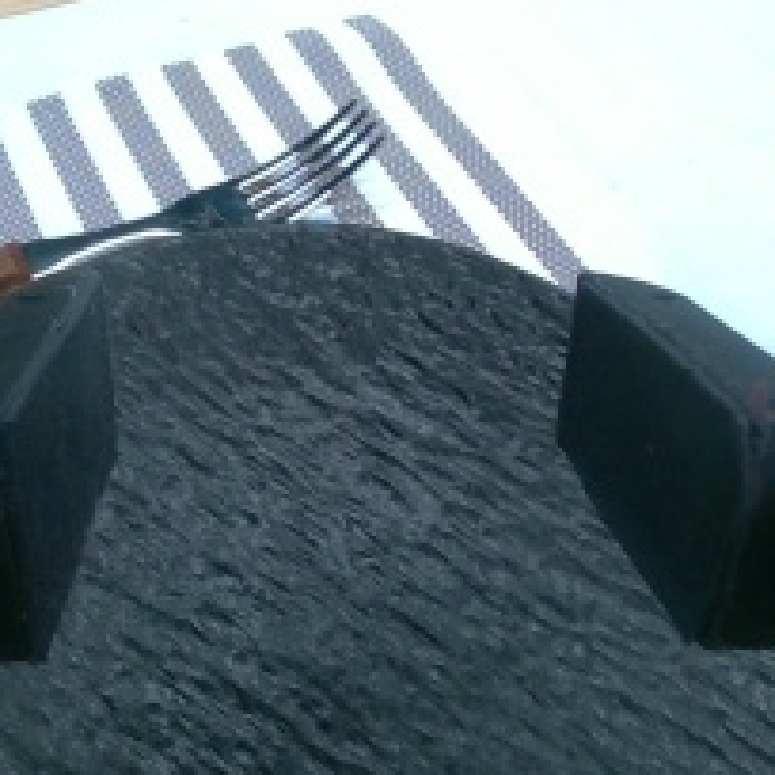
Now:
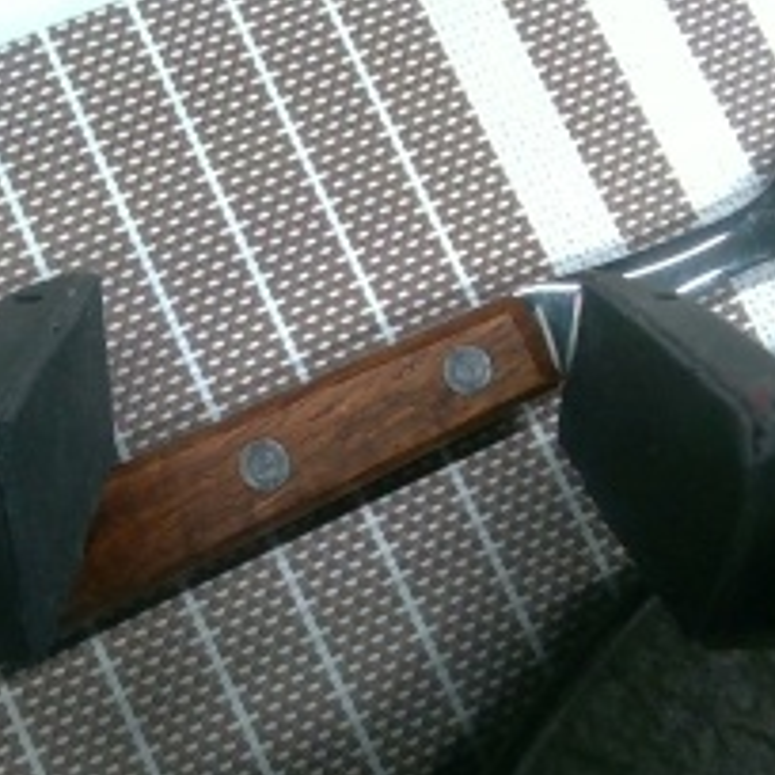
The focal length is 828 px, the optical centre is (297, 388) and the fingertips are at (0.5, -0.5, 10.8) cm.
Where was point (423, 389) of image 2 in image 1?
out of view
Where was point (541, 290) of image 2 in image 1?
[35, 242]
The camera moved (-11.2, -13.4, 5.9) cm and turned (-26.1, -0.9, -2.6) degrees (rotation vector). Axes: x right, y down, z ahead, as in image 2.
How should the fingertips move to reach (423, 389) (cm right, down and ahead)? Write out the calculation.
Same point in image 1: out of view, so can't triangulate
Depth ≈ 13.1 cm
Right of the camera = (x − centre x) × depth ÷ focal length = (423 − 297) × 13.1 ÷ 828 = 2.0 cm
Down from the camera = (y − centre y) × depth ÷ focal length = (389 − 388) × 13.1 ÷ 828 = 0.0 cm
From the fingertips = (right, down, depth) − fingertips = (2.0, 0.0, 13.1) − (0.5, -0.5, 10.8) = (1.5, 0.5, 2.3) cm
Would the fingertips close on that exact spot? no
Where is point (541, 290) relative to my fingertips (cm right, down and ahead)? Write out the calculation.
Same point in image 1: (35, 242)
Lens distortion: small
With the camera's turn undone = (35, 242) rotated by (26.1, 0.9, 2.6) degrees = (11, -229)
Shift in x = 11 − 541 = -530 px
Pixels from centre = 11 − 297 = -286 px
Depth = (focal length × move right − pixels from centre × move ahead) ÷ shift = (828 × (-11.2) − (-286) × 5.9) ÷ (-530) = (-9273.6 − (-1687.4)) ÷ (-530) = -7586.2 ÷ (-530) = 14.3 cm
Right of the camera = (x − centre x) × depth ÷ focal length = (541 − 297) × 14.3 ÷ 828 = 4.2 cm
Down from the camera = (y − centre y) × depth ÷ focal length = (290 − 388) × 14.3 ÷ 828 = -1.7 cm
From the fingertips = (right, down, depth) − fingertips = (4.2, -1.7, 14.3) − (0.5, -0.5, 10.8) = (3.7, -1.2, 3.5) cm
Would the fingertips close on that exact spot? no
